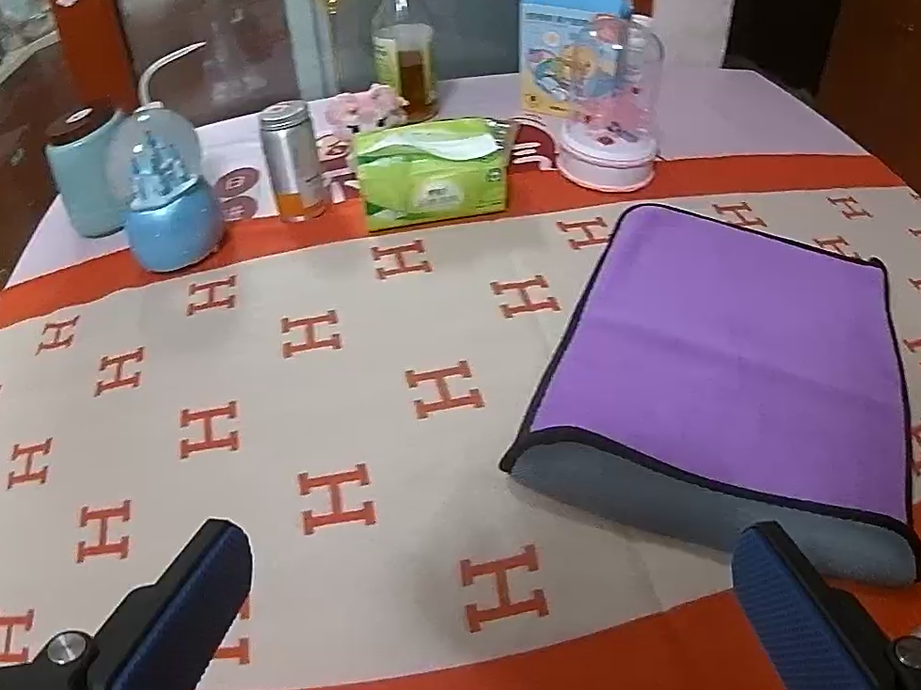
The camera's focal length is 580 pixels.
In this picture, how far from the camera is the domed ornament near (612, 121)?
Looks like 53.4 cm.
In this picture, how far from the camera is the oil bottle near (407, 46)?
Looks like 60.1 cm.
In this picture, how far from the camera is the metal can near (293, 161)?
Looks like 49.9 cm.
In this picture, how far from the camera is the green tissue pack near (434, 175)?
Looks like 49.4 cm.
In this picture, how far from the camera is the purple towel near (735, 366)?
Looks like 41.3 cm.
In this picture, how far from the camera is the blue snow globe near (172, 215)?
Looks like 46.0 cm.
